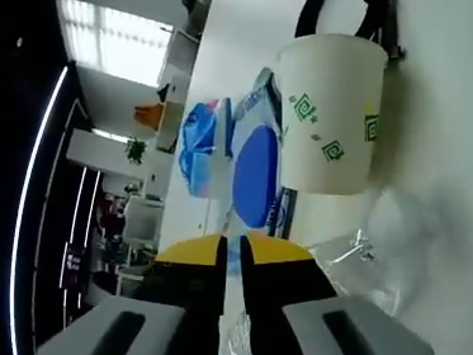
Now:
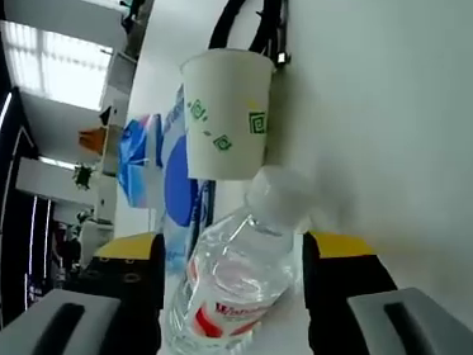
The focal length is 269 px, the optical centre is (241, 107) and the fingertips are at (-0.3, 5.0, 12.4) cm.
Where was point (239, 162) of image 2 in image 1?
[348, 174]
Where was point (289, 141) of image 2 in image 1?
[405, 151]
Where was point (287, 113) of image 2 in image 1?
[402, 118]
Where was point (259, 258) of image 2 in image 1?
[363, 282]
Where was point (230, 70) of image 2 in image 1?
[344, 62]
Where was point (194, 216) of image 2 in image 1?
[270, 220]
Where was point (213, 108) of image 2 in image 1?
[323, 106]
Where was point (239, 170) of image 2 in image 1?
[347, 183]
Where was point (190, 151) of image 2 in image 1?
[289, 155]
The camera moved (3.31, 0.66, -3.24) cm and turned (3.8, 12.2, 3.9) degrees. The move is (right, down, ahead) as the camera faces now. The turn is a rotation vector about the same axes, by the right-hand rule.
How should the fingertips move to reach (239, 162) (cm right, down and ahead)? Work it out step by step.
In image 1: (348, 174)
Lens distortion: too large to triangulate
Estimated depth ≈ 17.4 cm
Right of the camera = (x − centre x) × depth / focal length = (239 − 241) × 17.4 / 269 = -0.1 cm
Down from the camera = (y − centre y) × depth / focal length = (162 − 107) × 17.4 / 269 = 3.6 cm
Offset = (right, down, depth) − fingertips = (-0.1, 3.6, 17.4) − (-0.3, 5.0, 12.4) = (0.2, -1.4, 5.0) cm
Would closing now pinch that exact spot? no
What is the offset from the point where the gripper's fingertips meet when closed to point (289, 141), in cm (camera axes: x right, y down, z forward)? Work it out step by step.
In image 1: (405, 151)
Lens distortion: too large to triangulate
Estimated depth ≈ 19.0 cm
Right of the camera = (x − centre x) × depth / focal length = (289 − 241) × 19.0 / 269 = 3.4 cm
Down from the camera = (y − centre y) × depth / focal length = (141 − 107) × 19.0 / 269 = 2.4 cm
Offset = (right, down, depth) − fingertips = (3.4, 2.4, 19.0) − (-0.3, 5.0, 12.4) = (3.7, -2.6, 6.6) cm
Would closing now pinch that exact spot? no
